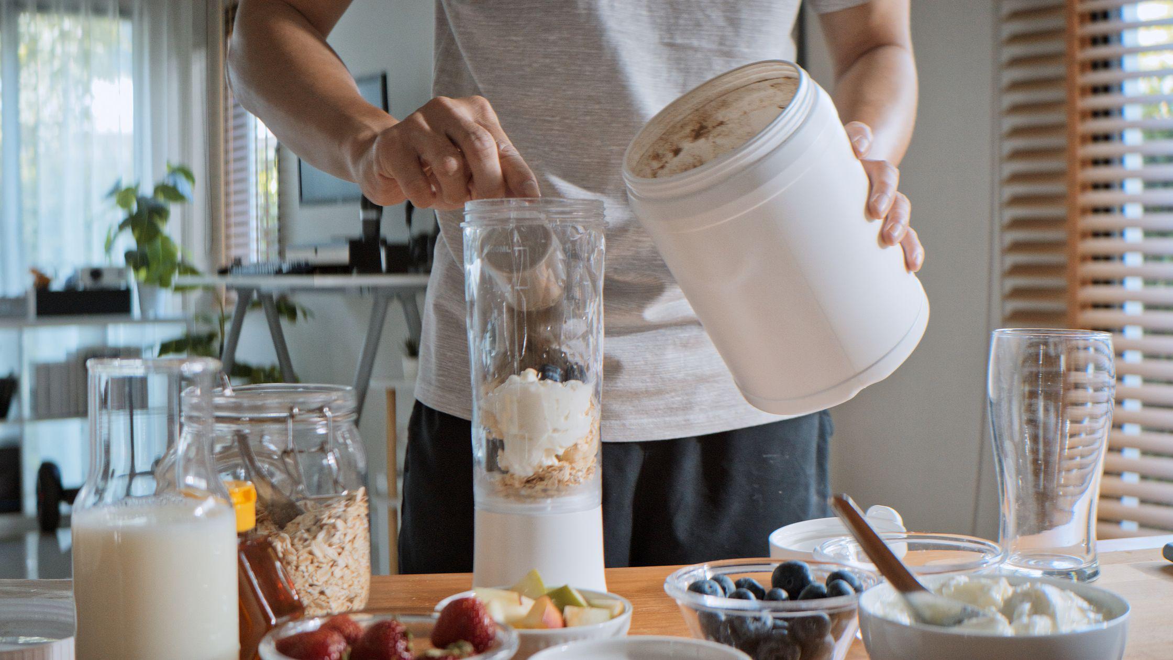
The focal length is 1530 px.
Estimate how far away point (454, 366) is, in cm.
124.6
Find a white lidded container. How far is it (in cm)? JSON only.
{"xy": [774, 236], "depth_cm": 92.5}
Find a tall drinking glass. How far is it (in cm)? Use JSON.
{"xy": [1051, 444], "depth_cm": 99.0}
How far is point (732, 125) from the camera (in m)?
1.019
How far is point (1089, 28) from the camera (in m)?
2.048
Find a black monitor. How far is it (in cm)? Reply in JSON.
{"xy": [331, 183], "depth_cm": 351.9}
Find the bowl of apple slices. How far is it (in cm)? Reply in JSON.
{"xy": [551, 613], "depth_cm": 82.9}
